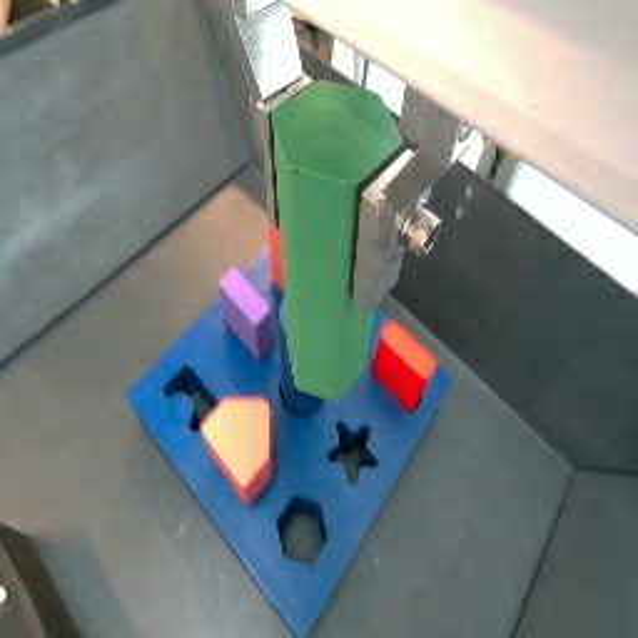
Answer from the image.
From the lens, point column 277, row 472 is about 346 mm away.
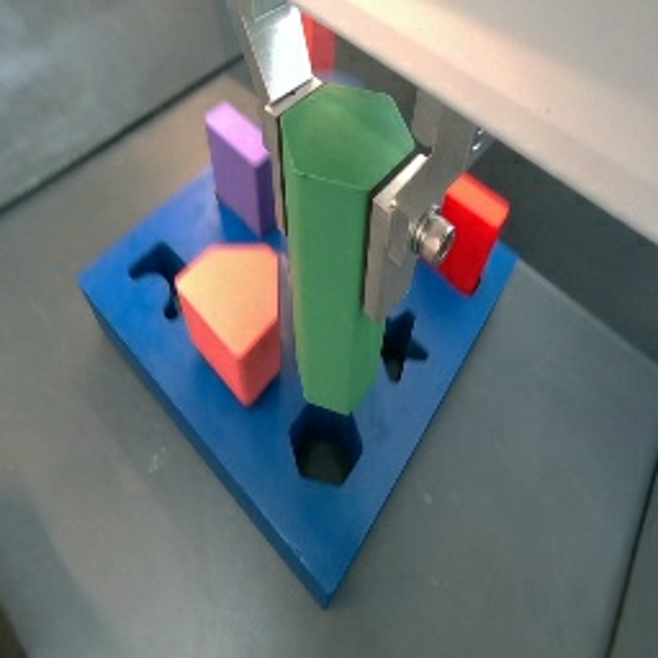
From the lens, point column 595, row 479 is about 285 mm away.
